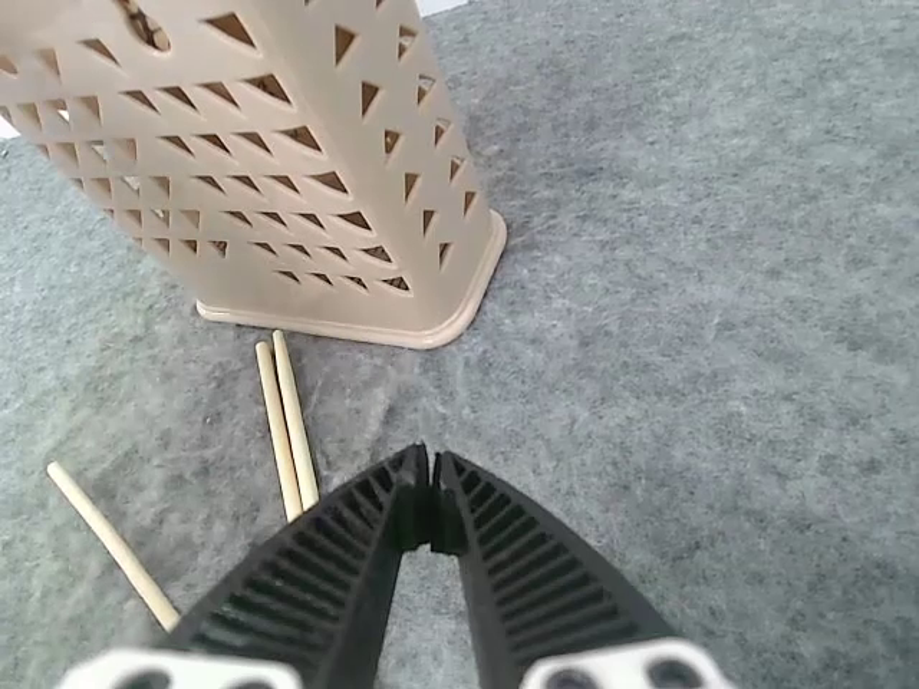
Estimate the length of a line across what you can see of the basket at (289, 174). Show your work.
Actual size: about 14.2 cm
Edge pixels: (65, 174), (473, 174)
Size in the image = 473 - 65 = 408 px
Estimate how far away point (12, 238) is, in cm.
37.9
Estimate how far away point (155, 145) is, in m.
0.195
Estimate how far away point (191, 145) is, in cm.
18.9
